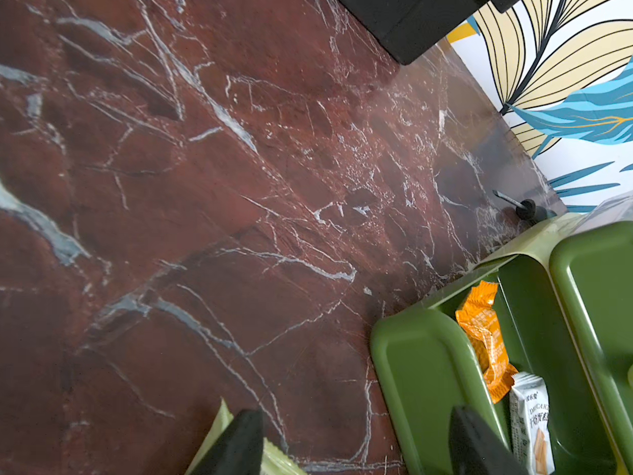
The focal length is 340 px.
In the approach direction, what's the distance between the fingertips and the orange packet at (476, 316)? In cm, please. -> 15.0 cm
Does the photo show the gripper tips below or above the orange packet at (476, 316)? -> below
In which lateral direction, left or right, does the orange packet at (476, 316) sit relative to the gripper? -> right
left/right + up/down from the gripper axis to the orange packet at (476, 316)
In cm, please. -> right: 9.7 cm, down: 9.4 cm
